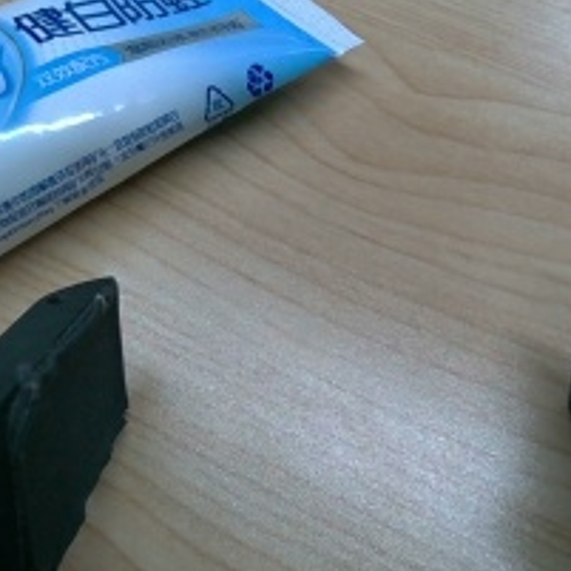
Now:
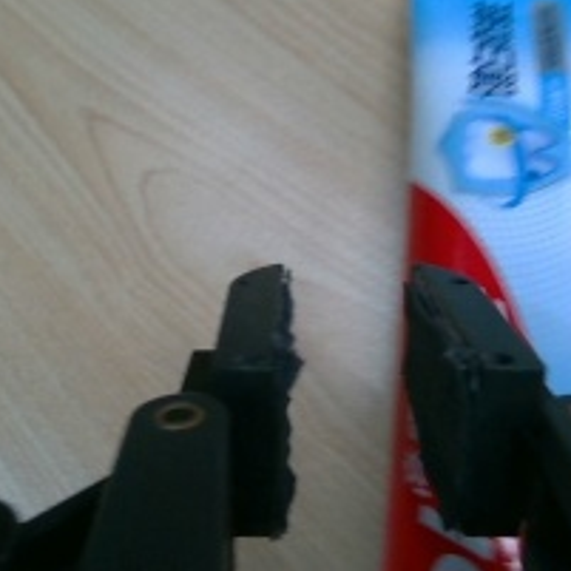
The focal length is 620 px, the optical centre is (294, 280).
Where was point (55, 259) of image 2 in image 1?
out of view
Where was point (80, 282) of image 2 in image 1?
out of view
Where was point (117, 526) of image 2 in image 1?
on the gripper
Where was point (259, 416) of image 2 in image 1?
on the gripper
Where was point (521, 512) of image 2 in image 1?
on the gripper
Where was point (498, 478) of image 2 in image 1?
on the gripper
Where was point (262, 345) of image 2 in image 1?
on the gripper
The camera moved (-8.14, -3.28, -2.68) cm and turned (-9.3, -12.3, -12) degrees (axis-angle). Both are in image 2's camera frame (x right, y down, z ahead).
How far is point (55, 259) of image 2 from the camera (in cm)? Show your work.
Match in image 1: out of view, so can't triangulate
Depth ≈ 17.0 cm
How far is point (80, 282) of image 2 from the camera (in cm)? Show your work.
Match in image 1: out of view, so can't triangulate
Depth ≈ 16.6 cm
